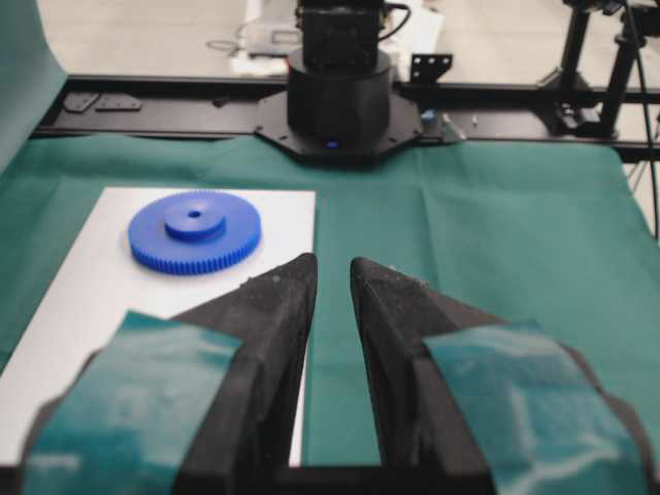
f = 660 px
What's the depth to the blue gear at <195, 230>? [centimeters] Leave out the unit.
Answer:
55.1
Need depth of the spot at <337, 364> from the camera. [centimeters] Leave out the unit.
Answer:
45.6
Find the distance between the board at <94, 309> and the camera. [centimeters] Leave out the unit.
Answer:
49.9
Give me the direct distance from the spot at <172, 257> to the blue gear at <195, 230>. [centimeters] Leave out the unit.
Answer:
3.1
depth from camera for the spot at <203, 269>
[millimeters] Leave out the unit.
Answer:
537
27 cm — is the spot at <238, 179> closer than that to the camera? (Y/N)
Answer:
N
